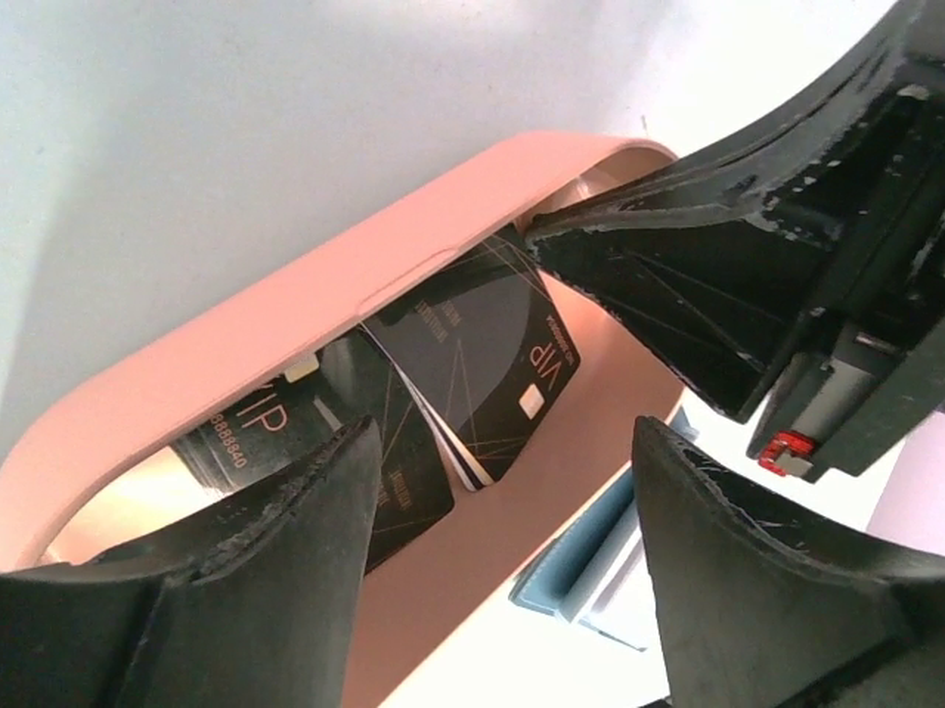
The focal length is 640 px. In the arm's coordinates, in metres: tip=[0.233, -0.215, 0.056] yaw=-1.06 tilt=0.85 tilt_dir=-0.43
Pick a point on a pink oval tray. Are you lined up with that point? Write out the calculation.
Pink oval tray: at (251, 339)
Spot straight below the gripper: (412, 379)
Gap right in the picture: about -0.047 m
Gap up in the picture: about 0.032 m
Picture right, in the arm's axes = (cos(yaw), sin(yaw)) = (cos(-1.06), sin(-1.06)) = (0.489, -0.872)
Picture up, in the arm's axes = (-sin(yaw), cos(yaw)) = (0.872, 0.489)
Move = gap right * picture right + gap up * picture up = -0.047 * (0.489, -0.872) + 0.032 * (0.872, 0.489) = (0.005, 0.057) m
New position = tip + move = (0.233, -0.215) + (0.005, 0.057) = (0.238, -0.158) m
Distance to move = sqrt(0.005^2 + 0.057^2) = 0.057 m
Lined up (within 0.02 m)? 0.057 >= 0.02, so no
